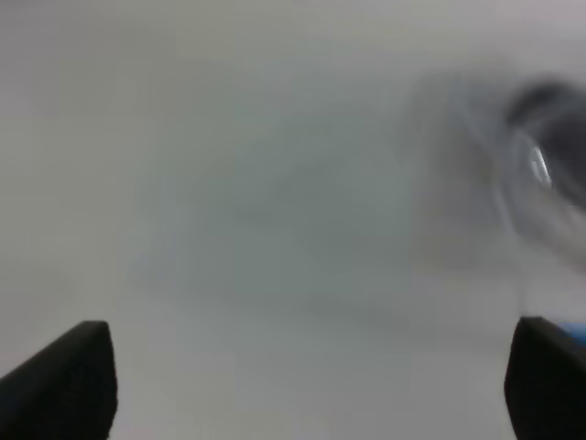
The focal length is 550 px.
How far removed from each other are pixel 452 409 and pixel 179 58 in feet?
0.767

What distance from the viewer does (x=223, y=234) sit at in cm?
28.8

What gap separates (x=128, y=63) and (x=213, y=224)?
10.0cm

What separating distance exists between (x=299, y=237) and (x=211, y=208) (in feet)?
0.159

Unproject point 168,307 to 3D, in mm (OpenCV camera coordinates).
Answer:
(-64, 42, 278)

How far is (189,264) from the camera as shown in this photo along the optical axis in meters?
0.283

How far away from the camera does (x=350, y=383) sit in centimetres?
27.8

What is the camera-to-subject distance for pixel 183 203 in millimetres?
290

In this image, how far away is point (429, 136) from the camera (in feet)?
1.019

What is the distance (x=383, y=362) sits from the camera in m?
0.281

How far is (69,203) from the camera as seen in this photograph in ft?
0.932

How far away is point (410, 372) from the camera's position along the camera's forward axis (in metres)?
0.281

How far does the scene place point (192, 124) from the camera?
300 millimetres

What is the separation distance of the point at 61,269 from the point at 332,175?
0.479 ft

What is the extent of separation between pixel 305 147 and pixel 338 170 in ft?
0.073

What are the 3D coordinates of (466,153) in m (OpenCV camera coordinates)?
(0.094, -0.039, 0.310)

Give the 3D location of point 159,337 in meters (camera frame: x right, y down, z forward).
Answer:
(-0.068, 0.056, 0.274)

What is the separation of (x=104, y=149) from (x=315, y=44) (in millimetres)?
130
